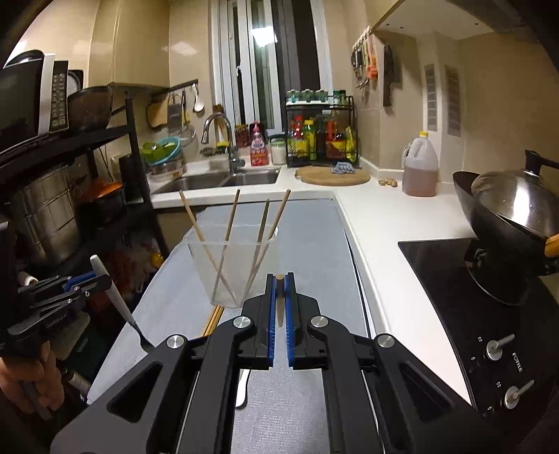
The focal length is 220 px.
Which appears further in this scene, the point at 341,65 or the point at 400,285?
the point at 341,65

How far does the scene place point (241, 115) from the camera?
1.305 m

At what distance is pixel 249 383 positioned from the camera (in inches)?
9.80

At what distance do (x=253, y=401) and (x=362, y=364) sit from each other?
0.254m

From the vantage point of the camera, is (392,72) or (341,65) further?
(341,65)

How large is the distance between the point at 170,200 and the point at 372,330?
0.900 metres

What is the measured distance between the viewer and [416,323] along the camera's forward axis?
0.247 meters

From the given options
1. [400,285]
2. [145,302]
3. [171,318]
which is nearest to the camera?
[400,285]

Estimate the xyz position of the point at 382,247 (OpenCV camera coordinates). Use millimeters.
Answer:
(226, 41, 429)

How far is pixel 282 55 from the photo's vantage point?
105.7 centimetres

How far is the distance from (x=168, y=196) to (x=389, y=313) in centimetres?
97.5

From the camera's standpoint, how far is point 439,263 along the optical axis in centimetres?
34.6

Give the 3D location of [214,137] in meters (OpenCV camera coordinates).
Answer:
(-0.420, -0.599, 1.266)

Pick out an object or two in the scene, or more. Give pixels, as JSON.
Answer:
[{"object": "clear cup", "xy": [232, 265]}]

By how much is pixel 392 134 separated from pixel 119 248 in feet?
4.237

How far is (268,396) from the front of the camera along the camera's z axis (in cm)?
22.9

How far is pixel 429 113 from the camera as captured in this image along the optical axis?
0.628m

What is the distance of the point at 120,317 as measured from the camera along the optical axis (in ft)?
2.155
